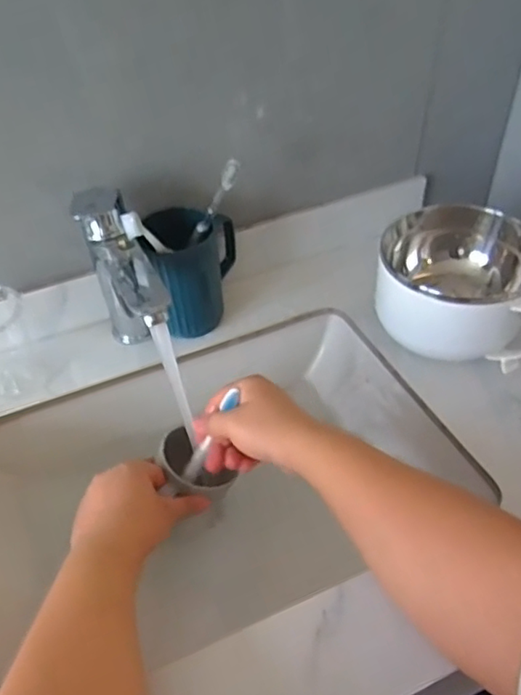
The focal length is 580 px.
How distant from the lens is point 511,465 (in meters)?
0.491

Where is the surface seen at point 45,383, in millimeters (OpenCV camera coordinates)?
(-220, 40, 598)

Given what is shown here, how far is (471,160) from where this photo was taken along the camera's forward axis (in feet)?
2.547

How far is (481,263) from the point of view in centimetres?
60.7

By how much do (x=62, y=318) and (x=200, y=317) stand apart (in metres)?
0.152

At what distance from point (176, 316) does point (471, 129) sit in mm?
434

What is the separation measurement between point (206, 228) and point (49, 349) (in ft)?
0.729

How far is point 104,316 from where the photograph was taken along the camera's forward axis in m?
0.643

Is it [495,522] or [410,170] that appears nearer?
[495,522]

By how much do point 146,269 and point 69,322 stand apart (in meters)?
0.157

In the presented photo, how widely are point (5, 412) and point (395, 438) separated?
39.3 centimetres

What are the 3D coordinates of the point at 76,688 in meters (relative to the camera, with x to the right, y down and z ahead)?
(-0.109, 0.200, 0.313)

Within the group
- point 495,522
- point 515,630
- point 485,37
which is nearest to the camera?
point 515,630

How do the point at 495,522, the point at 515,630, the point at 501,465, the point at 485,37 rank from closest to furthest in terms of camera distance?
the point at 515,630
the point at 495,522
the point at 501,465
the point at 485,37

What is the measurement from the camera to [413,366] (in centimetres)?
59.5

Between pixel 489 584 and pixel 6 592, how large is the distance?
17.58 inches

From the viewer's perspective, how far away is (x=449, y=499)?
38.8 cm

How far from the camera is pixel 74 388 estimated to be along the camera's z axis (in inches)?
23.52

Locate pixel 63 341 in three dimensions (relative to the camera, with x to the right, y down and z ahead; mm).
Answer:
(-222, -2, 665)

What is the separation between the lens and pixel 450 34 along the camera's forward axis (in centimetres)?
65.6

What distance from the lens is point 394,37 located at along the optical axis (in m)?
0.648

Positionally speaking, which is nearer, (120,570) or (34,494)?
(120,570)

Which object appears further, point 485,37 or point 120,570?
point 485,37
